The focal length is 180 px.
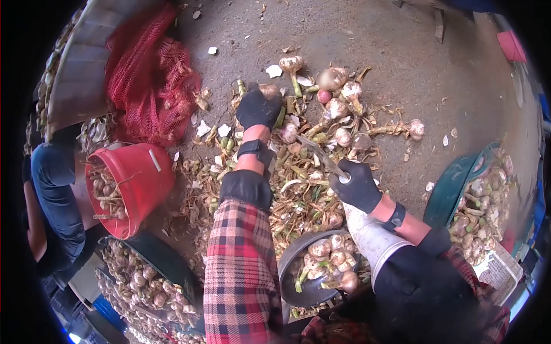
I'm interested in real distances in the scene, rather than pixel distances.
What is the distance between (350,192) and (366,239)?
0.111m

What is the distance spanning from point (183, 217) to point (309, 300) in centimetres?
50.0

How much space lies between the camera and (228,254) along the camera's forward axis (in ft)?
0.640

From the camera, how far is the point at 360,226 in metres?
0.383

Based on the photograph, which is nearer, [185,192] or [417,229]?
[417,229]

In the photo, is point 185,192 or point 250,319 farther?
point 185,192

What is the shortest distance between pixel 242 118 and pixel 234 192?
0.165 metres

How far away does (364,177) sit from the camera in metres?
0.291

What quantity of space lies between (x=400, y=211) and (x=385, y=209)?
0.031 metres

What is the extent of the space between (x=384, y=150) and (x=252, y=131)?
1.196 feet

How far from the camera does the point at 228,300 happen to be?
5.96 inches

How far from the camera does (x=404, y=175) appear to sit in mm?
463

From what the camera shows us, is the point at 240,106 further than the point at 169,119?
No

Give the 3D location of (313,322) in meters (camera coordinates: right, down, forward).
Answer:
(0.057, 0.325, 0.293)

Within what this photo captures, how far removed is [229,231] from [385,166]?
448mm

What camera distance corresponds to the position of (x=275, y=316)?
19.5 cm

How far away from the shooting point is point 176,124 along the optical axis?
391 mm

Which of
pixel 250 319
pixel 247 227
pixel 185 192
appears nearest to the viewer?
pixel 250 319

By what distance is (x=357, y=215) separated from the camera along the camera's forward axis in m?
0.406

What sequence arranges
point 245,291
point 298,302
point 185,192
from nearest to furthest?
point 245,291 → point 298,302 → point 185,192

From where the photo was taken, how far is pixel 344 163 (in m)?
0.314

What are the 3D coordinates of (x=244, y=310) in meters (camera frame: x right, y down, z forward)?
(-0.048, 0.146, 0.149)

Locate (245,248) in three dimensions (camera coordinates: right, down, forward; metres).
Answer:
(-0.053, 0.090, 0.205)
